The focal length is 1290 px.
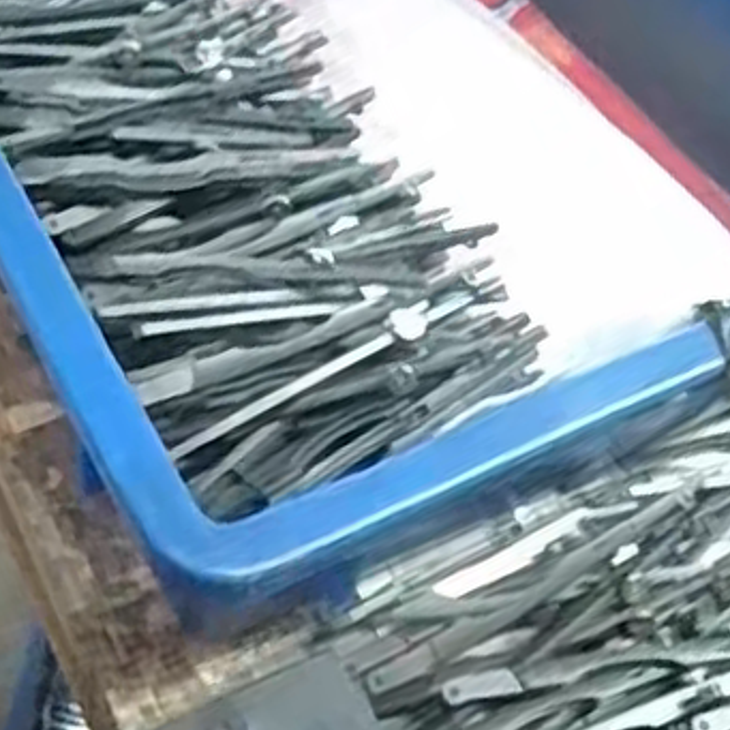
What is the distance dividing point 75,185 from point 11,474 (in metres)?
0.086

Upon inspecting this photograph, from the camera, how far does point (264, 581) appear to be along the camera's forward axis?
28.4 cm

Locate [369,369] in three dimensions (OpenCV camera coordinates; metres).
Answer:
(0.001, 0.001, 0.330)

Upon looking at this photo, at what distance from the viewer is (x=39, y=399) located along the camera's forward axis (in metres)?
0.384

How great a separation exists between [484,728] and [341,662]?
42 mm

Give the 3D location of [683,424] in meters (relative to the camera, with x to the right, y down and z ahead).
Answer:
(0.099, 0.018, 0.418)

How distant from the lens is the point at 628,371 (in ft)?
1.096

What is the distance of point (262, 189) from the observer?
0.357 metres

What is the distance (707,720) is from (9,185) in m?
0.224

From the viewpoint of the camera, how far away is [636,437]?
0.407 meters

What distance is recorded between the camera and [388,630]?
0.355 meters

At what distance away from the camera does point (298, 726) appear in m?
0.330

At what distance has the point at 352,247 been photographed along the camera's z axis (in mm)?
345

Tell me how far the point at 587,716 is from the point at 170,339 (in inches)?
5.53

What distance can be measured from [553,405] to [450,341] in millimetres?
31

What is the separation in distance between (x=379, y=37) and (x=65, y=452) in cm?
21.3

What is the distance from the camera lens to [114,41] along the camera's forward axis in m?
0.387

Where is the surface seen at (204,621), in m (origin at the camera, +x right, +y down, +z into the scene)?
(-0.044, 0.070, 0.356)
